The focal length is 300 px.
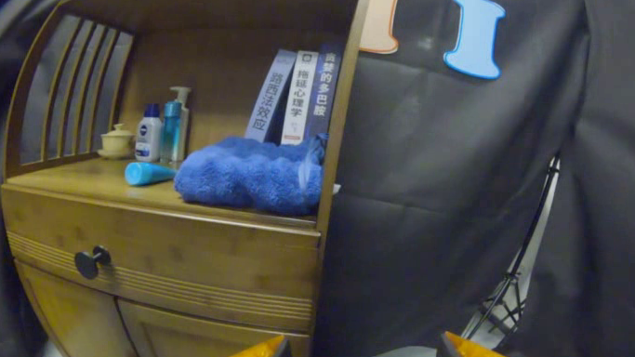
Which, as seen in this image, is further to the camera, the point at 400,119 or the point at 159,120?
the point at 400,119

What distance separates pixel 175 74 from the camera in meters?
0.64

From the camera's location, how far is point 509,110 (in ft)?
2.19

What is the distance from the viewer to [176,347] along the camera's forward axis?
336 millimetres

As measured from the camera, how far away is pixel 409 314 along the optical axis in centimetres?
83.3

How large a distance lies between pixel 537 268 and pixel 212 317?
3.134ft

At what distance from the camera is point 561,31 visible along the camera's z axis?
23.73 inches

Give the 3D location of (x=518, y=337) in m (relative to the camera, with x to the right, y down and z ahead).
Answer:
(0.694, 0.620, 0.753)

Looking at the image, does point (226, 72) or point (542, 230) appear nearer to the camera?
point (226, 72)

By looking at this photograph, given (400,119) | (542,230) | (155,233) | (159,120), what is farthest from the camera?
(542,230)

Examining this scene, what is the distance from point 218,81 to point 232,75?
0.04 meters

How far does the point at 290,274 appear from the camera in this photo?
12.36 inches

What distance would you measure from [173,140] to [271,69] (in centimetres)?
28.2

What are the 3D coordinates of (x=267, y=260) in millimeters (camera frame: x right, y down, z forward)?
(-56, 98, 311)

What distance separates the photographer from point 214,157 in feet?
1.08

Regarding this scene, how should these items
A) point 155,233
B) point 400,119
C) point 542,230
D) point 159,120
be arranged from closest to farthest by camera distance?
point 155,233, point 159,120, point 400,119, point 542,230

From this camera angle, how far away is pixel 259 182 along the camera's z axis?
0.995 ft

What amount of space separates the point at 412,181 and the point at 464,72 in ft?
1.17

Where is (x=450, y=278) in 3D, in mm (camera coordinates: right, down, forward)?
(397, 339, 807)

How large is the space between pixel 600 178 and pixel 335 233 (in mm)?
792

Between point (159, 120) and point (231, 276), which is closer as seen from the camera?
point (231, 276)

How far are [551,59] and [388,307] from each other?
101.1 centimetres

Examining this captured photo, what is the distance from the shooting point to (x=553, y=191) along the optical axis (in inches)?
30.55
